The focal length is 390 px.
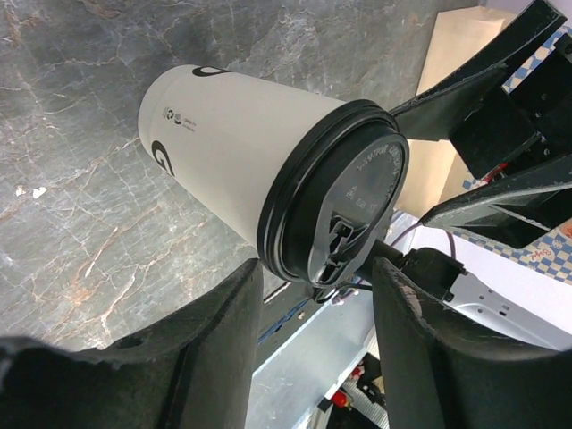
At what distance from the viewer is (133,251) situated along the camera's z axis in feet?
0.82

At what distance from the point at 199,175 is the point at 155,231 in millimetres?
94

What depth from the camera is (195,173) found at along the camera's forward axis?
18.0 centimetres

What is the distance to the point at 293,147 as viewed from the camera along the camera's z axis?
0.14 metres

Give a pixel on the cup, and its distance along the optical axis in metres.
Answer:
[240, 134], 0.160 metres

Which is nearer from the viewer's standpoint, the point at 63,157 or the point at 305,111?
the point at 305,111

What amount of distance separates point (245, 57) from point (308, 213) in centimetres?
14.7

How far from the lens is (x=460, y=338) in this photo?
7.0 cm

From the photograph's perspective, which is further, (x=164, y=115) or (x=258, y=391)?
(x=258, y=391)

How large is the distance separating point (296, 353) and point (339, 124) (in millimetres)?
496

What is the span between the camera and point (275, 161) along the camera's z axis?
0.14 meters

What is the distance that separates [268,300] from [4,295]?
0.27 metres

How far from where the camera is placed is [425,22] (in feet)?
1.38

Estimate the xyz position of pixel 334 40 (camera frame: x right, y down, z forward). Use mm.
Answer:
(40, -140, 309)

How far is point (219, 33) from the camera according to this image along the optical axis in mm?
223

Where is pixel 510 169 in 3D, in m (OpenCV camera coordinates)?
(0.150, -0.030, 0.245)

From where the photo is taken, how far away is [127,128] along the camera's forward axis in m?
0.21

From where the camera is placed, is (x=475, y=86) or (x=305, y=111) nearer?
(x=305, y=111)
